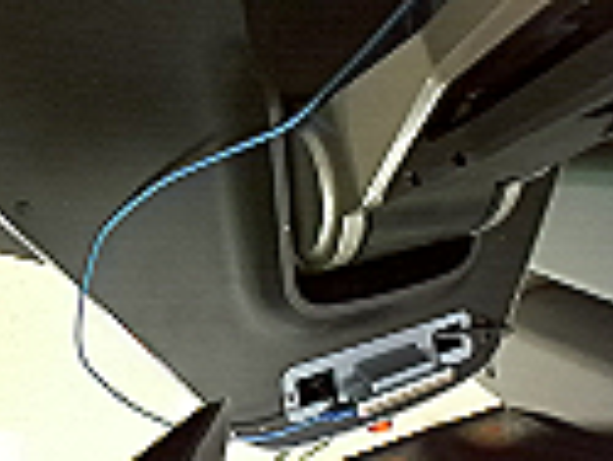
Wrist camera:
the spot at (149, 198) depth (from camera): 333 mm.
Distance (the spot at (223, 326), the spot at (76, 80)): 215 mm.
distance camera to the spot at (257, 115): 339 mm.
